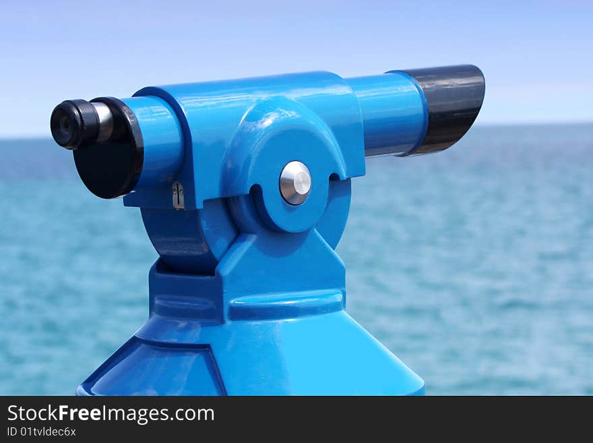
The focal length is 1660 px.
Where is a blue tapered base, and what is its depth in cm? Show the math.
Position in the image: (255, 361)
Opposite edges: (77, 390), (419, 377)
Apparent span = √((419 − 77)² + (390 − 377)²) = 342 px
Real span ≈ 39.2 cm
Distance from the camera = focal length × real span ÷ apparent span = 1660 × 39.2 ÷ 342 = 190.3 cm
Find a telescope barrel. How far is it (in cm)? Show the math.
Position in the image: (222, 105)
Opposite edges: (56, 142), (481, 95)
Apparent span = √((481 − 56)² + (142 − 95)²) = 428 px
Real span ≈ 48.9 cm
Distance from the camera = focal length × real span ÷ apparent span = 1660 × 48.9 ÷ 428 = 189.7 cm
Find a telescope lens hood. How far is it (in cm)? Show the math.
Position in the image: (449, 103)
Opposite edges: (437, 151), (458, 65)
Apparent span = √((458 − 437)² + (151 − 65)²) = 89 px
Real span ≈ 11.3 cm
Distance from the camera = focal length × real span ÷ apparent span = 1660 × 11.3 ÷ 89 = 210.8 cm
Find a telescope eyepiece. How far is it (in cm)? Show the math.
Position in the image: (81, 123)
Opposite edges: (50, 126), (112, 121)
Apparent span = √((112 − 50)² + (126 − 121)²) = 62 px
Real span ≈ 6.9 cm
Distance from the camera = focal length × real span ÷ apparent span = 1660 × 6.9 ÷ 62 = 184.7 cm
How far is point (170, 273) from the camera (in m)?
1.969
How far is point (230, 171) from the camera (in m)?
1.879
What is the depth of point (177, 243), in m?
1.929
